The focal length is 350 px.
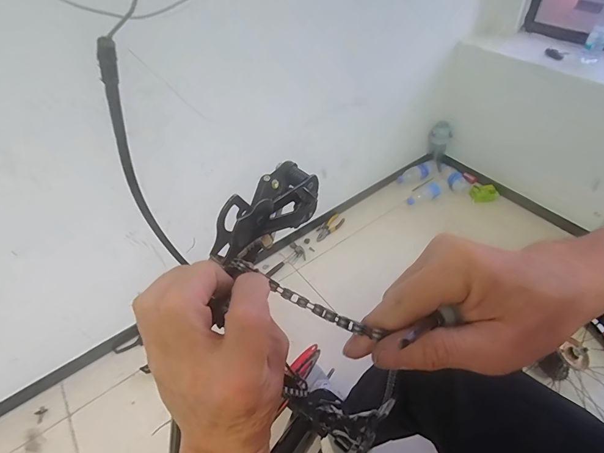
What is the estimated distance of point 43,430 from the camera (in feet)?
3.427

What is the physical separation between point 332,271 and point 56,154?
91.3cm

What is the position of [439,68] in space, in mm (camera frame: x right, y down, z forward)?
(557, -635, 1359)

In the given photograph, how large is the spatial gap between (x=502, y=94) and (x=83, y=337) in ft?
5.599

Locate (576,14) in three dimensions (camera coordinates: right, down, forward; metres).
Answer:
(1.416, -1.091, 1.677)

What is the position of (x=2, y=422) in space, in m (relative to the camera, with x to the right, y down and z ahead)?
(-0.860, 0.568, 1.084)

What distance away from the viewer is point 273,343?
9.55 inches

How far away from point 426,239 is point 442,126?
534 mm

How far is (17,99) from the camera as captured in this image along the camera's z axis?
70.0 cm

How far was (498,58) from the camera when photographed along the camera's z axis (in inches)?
49.20

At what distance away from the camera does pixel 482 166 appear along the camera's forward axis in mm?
1546

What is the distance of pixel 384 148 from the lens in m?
1.606

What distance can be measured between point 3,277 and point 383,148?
1.396m

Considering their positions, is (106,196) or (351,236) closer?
(106,196)

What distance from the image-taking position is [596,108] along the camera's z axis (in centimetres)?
107.1

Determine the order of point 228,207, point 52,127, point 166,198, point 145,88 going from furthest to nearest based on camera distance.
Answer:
1. point 166,198
2. point 145,88
3. point 52,127
4. point 228,207

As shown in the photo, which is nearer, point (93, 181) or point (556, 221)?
point (93, 181)

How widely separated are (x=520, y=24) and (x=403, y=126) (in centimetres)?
56.7

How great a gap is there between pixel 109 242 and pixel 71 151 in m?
0.269

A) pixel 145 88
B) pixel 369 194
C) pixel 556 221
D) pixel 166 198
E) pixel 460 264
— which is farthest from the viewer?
pixel 369 194

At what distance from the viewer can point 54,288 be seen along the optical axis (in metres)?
0.983

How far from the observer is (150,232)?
3.360 ft

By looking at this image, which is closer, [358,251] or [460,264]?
[460,264]
